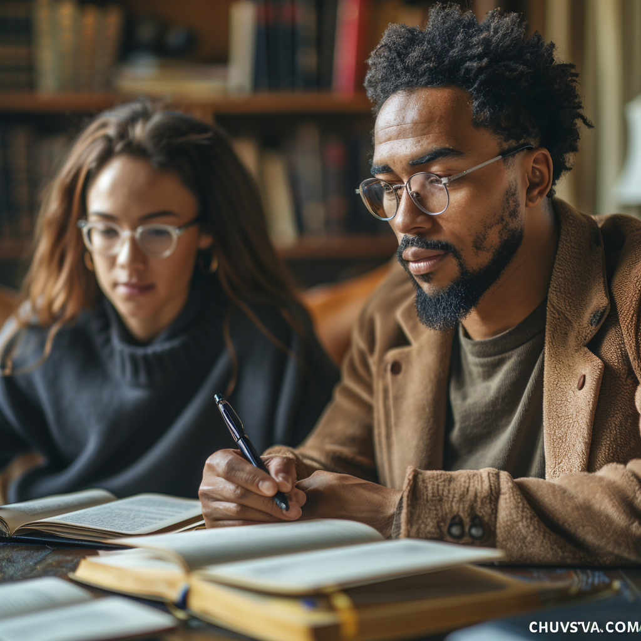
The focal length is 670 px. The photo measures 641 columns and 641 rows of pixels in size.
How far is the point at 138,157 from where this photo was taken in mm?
1512

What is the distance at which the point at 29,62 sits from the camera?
7.84 ft

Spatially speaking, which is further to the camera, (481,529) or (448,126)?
(448,126)

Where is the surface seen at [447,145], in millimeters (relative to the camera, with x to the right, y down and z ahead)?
(181, -250, 966)

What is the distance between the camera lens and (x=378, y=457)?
124 centimetres

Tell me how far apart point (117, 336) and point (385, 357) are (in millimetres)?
691

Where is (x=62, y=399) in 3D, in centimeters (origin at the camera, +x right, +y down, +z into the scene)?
(-61, 19, 160)

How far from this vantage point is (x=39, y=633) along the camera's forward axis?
54 centimetres

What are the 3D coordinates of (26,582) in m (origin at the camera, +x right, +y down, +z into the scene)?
(-0.30, 0.27, 0.69)

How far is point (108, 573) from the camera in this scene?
27.7 inches

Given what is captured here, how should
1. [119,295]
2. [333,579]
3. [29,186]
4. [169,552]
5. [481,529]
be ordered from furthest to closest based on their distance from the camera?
[29,186], [119,295], [481,529], [169,552], [333,579]

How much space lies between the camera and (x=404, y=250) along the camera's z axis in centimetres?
103

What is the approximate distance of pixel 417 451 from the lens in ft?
3.77

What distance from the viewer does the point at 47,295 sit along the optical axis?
65.2 inches

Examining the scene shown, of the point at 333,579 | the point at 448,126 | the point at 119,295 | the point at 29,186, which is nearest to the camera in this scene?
the point at 333,579

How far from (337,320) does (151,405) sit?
0.64 metres

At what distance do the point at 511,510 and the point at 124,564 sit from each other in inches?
17.5

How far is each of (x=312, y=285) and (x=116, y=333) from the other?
130 centimetres

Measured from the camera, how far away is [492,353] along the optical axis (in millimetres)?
1109

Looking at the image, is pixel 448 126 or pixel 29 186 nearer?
pixel 448 126

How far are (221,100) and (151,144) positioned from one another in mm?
995

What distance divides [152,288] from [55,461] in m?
0.51
